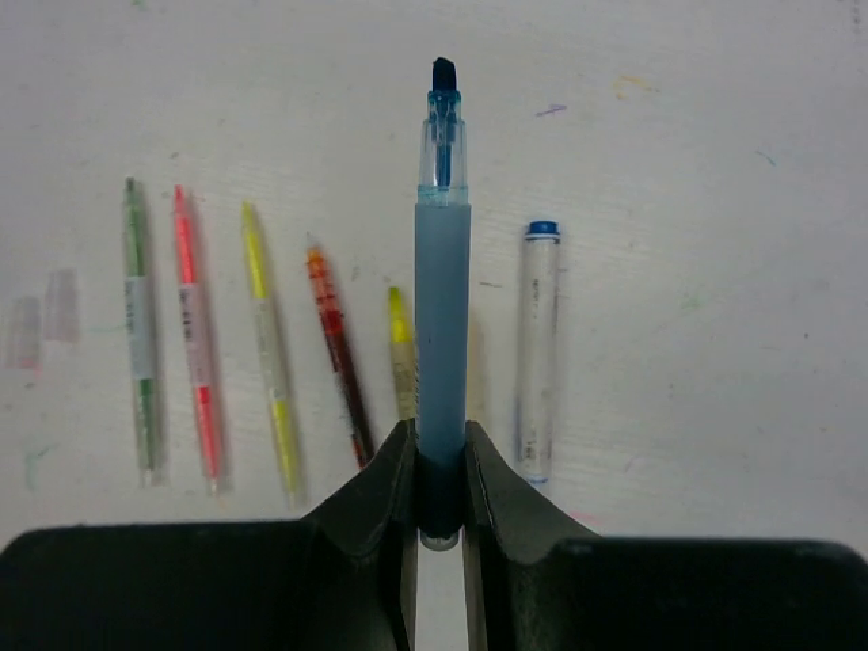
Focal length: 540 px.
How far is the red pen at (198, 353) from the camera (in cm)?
25.5
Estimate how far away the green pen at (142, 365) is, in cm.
25.6
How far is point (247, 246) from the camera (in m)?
0.243
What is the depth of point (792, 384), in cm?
24.4
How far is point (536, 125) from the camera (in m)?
0.240
